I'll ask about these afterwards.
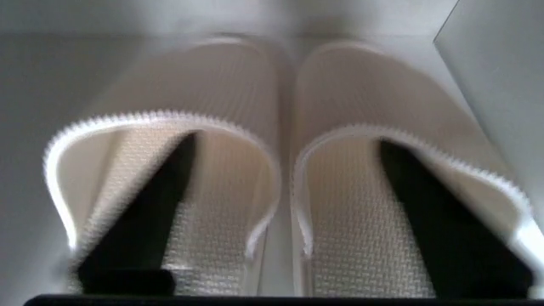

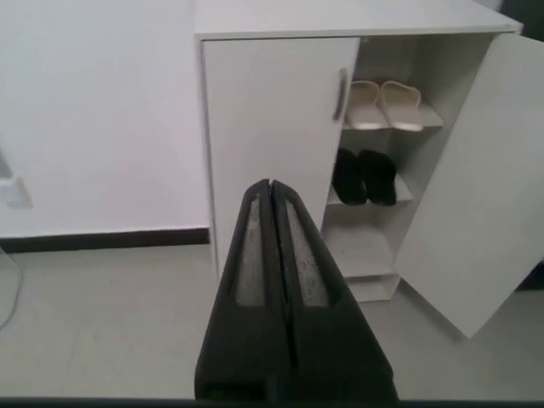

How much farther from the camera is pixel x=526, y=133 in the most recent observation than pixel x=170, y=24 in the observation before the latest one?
20.7 inches.

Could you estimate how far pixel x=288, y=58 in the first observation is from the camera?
8.2 inches.

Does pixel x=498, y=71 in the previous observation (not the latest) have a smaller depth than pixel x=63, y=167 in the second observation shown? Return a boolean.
True

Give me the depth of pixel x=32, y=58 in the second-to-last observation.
7.6 inches.

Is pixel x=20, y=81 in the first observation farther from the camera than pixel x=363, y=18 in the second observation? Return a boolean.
False

